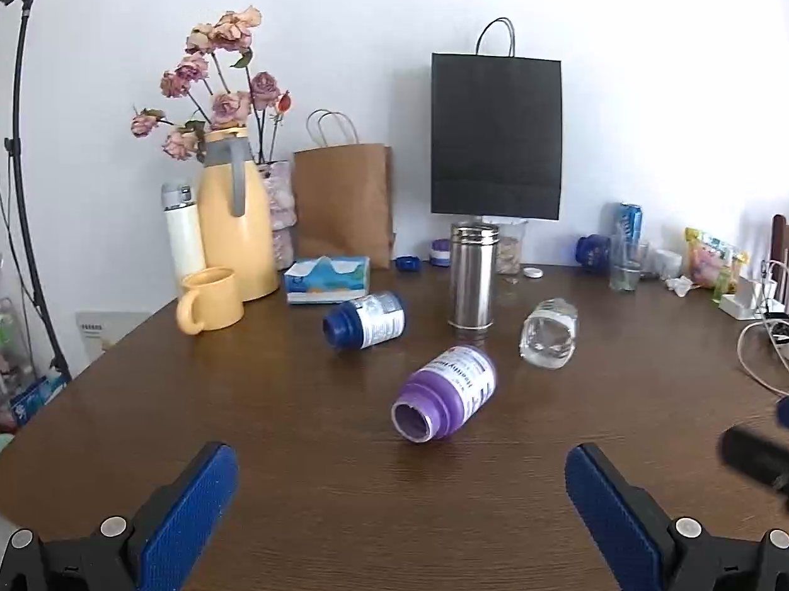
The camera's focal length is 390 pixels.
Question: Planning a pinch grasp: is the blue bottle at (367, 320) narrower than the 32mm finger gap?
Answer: nope

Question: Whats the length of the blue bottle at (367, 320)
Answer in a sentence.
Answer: The overall length of the blue bottle at (367, 320) works out to 101mm.

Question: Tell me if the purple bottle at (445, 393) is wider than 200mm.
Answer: nope

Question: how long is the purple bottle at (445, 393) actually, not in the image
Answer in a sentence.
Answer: The maximum extent of the purple bottle at (445, 393) is roughly 108mm.

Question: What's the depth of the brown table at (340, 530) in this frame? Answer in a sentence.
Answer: From the lens, the brown table is about 255mm away.

